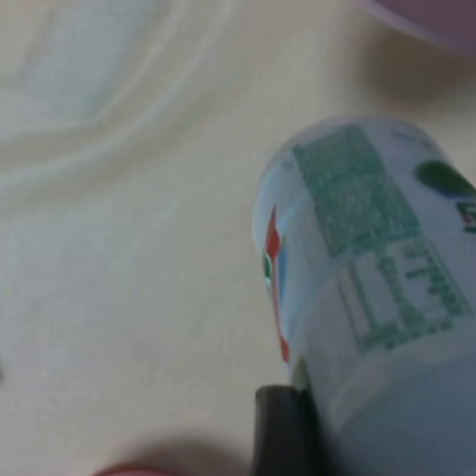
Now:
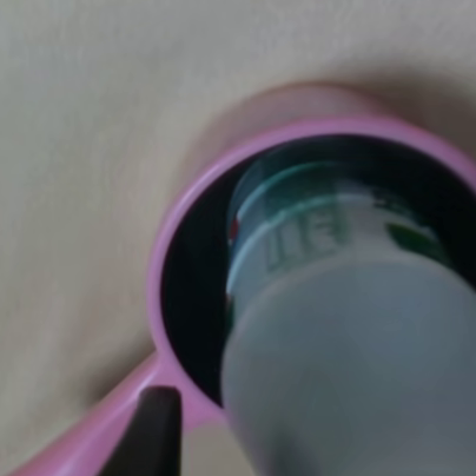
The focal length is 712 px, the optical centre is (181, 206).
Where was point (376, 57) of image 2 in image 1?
[130, 436]
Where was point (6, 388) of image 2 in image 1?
out of view
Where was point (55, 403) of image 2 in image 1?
out of view
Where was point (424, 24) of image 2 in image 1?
[145, 412]
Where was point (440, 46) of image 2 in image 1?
[161, 419]
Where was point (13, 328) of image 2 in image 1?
out of view
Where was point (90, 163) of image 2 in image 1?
out of view
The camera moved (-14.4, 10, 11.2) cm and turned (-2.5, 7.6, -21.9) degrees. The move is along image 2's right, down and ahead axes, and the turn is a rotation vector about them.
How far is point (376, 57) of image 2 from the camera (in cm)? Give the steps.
Match in image 1: (130, 436)
Lens distortion: small
With the camera's turn undone = (130, 436) rotated by (2.5, -7.6, 21.9) degrees = (-41, 354)
Shift in x = -41 - 376 = -417 px
Pixels from centre = -41 - 181 = -222 px
Depth = (focal length * move right - pixels from centre * move ahead) / shift = (712 * (-14.4) - (-222) * 11.2) / (-417) = (-10252.8 - (-2486.4)) / (-417) = -7766.4 / (-417) = 18.6 cm
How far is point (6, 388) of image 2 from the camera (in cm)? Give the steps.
Match in image 1: out of view, so can't triangulate
Estimated depth: about 23.5 cm
